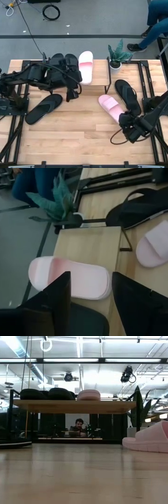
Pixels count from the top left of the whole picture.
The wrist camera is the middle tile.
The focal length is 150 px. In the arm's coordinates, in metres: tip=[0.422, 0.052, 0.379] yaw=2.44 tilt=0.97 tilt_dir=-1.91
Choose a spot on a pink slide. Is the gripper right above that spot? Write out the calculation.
Pink slide: pixel (88, 281)
Going straight down, the gripper lands at: (147, 324)
Offset right in the image ~ -0.090 m
Offset up in the image ~ 0.079 m
Image right, in the arm's axes = (cos(yaw), sin(yaw)) = (cos(2.44), sin(2.44)) = (-0.764, 0.645)
Image up, in the arm's axes = (-sin(yaw), cos(yaw)) = (-0.645, -0.764)
Move = offset right * image right + offset up * image up = -0.090 * (-0.764, 0.645) + 0.079 * (-0.645, -0.764) = (0.018, -0.118) m
Goal = tip + move = (0.422, 0.052) + (0.018, -0.118) = (0.440, -0.066) m
Length of the move = sqrt(0.018**2 + (-0.118)**2) = 0.119 m
Lined up (within 0.02 m)? 0.119 >= 0.02, so no
